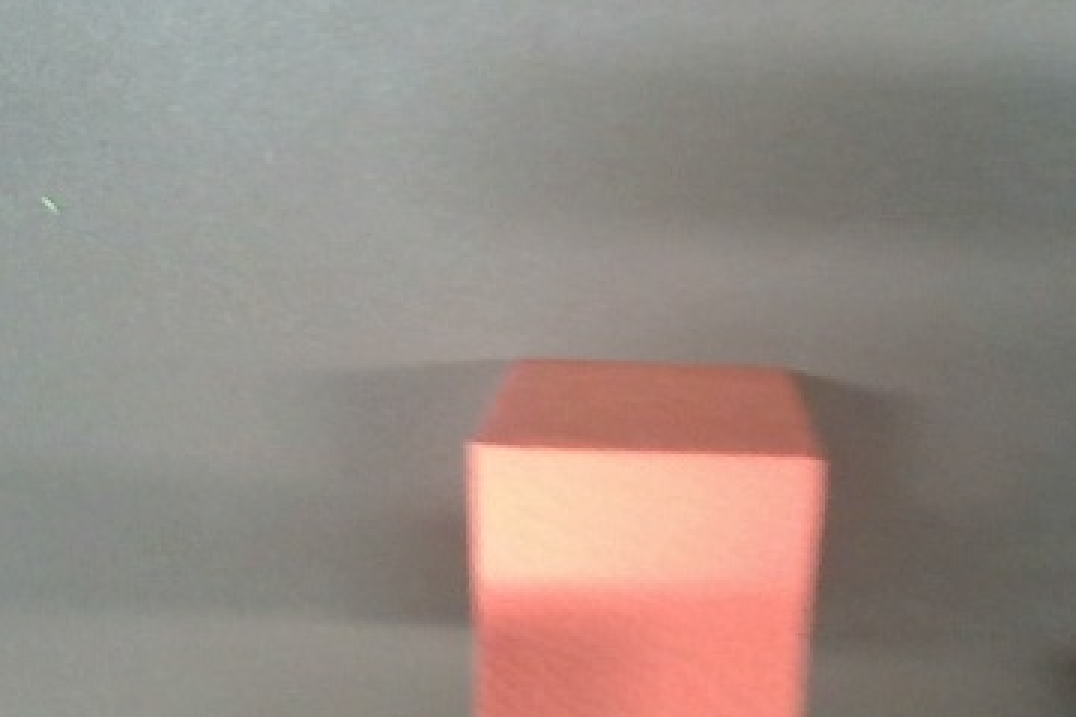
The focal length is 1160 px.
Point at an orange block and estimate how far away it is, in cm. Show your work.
Location: (644, 500)
Endpoints: (470, 551), (814, 561)
Size in the image = √((814 − 470)² + (561 − 551)²) = 344 px
Real size ≈ 6.0 cm
Distance from the camera = focal length × real size / size in the image = 1160 × 6.0 / 344 = 20.2 cm
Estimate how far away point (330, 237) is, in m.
0.245
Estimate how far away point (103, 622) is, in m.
0.274
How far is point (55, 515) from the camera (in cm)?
26.5
